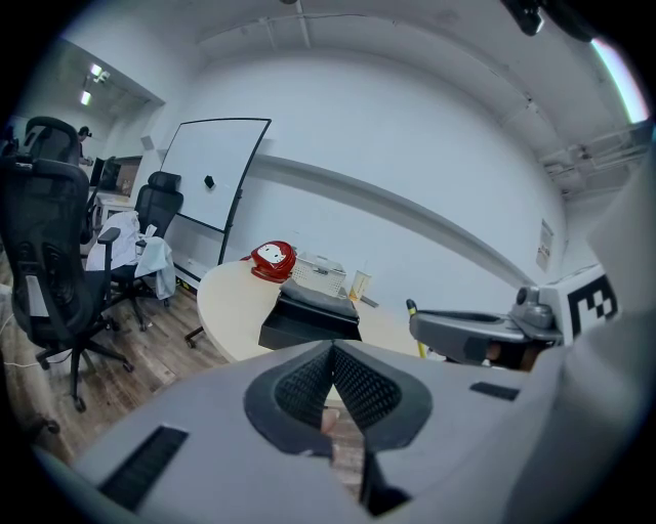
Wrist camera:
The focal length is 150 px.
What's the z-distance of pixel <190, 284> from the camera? 52.4 in.
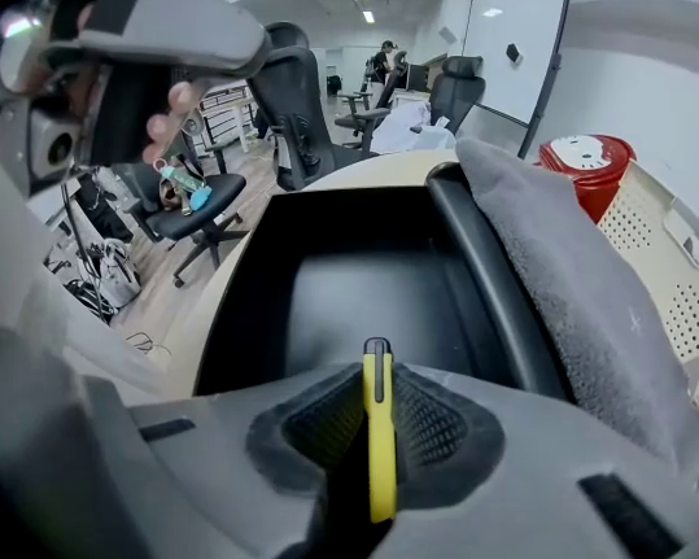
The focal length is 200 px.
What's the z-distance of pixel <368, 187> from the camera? 5.3 in.
